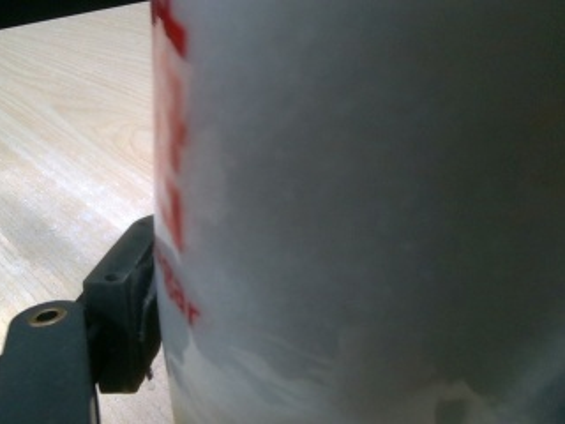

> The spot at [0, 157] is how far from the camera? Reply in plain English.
Around 0.235 meters.
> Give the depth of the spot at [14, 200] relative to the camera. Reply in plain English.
Approximately 0.202 meters.
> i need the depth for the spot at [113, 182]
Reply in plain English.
That's 0.216 meters.
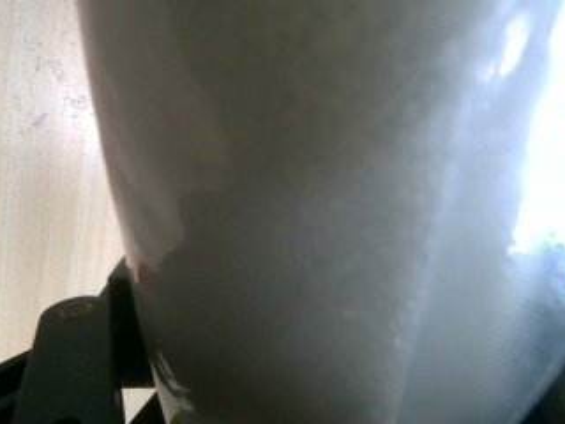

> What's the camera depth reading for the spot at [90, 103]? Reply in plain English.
Depth: 0.209 meters.
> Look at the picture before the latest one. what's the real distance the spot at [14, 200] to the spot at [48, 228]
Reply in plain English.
0.038 meters
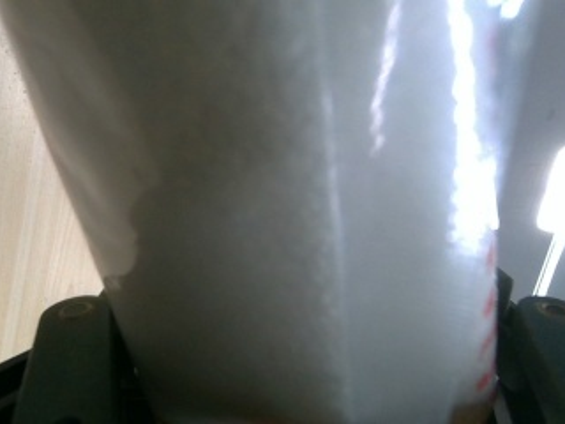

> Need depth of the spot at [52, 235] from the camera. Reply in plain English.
Somewhere near 0.244 meters.
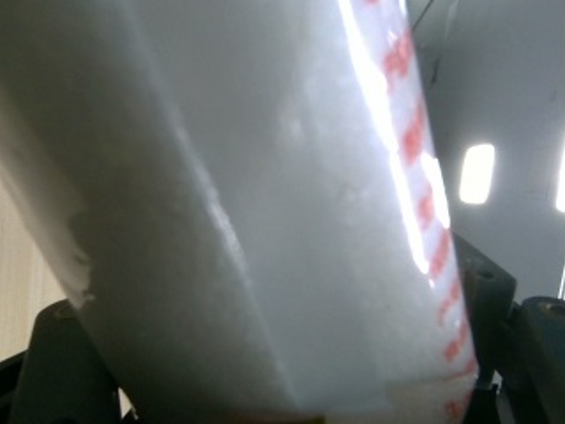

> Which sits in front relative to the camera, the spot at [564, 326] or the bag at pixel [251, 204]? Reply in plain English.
Looks like the bag at pixel [251, 204].
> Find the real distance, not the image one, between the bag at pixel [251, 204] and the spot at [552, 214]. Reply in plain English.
They're about 1.740 meters apart.
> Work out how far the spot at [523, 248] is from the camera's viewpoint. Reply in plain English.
That's 1.531 meters.
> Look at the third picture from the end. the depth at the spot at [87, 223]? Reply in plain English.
Roughly 0.232 meters.
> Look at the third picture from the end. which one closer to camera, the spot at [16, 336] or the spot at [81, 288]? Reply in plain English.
The spot at [16, 336] is in front.
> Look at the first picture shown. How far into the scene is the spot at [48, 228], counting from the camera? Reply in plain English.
The camera is 0.185 meters from the spot at [48, 228].
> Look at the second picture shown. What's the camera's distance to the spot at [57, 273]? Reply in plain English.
Depth: 0.212 meters.
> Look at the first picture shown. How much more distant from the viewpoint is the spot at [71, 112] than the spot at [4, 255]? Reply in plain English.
Just about 0.115 meters.
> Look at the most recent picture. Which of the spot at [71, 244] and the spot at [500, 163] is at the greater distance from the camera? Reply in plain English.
the spot at [500, 163]
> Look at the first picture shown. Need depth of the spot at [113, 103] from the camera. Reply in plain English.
Estimated at 0.297 meters.
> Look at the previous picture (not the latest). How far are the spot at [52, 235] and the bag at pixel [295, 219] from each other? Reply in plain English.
roughly 0.247 meters
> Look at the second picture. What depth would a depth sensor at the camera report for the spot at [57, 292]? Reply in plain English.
It's roughly 0.216 meters from the lens.
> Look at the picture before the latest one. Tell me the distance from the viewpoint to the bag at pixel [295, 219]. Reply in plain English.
The depth is 0.053 meters.
